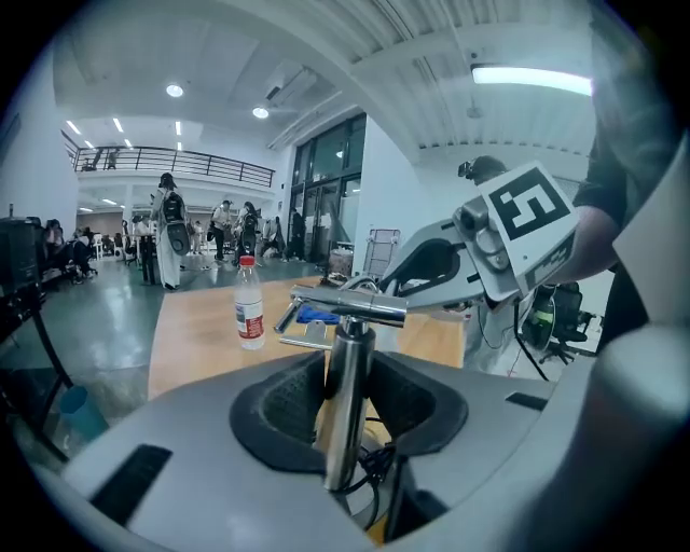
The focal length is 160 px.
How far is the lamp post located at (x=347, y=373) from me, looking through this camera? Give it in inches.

3.5in

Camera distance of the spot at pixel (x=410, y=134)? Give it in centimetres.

195.2cm

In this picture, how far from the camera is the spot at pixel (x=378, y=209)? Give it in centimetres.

304.5cm

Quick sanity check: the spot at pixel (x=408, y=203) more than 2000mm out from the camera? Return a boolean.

True

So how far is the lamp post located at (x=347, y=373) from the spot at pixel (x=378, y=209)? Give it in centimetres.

330.8cm

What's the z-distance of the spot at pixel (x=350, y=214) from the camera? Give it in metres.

3.831m

